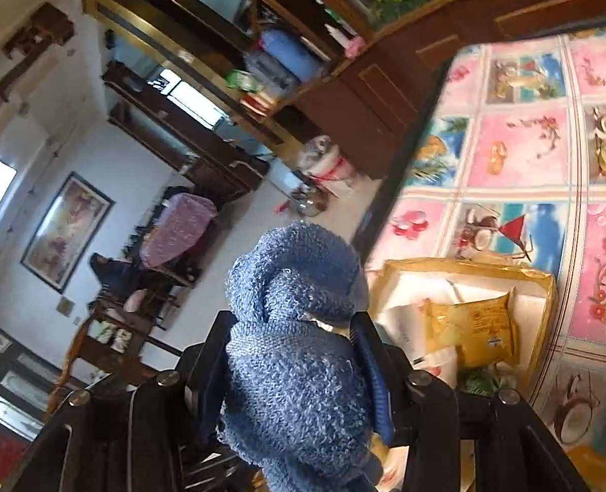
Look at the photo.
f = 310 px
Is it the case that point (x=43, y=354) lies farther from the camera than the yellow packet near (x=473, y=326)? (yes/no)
yes
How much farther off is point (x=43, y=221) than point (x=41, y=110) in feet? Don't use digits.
four feet
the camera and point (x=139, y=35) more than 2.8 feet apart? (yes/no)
yes
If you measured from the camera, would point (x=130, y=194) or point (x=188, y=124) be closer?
point (x=188, y=124)
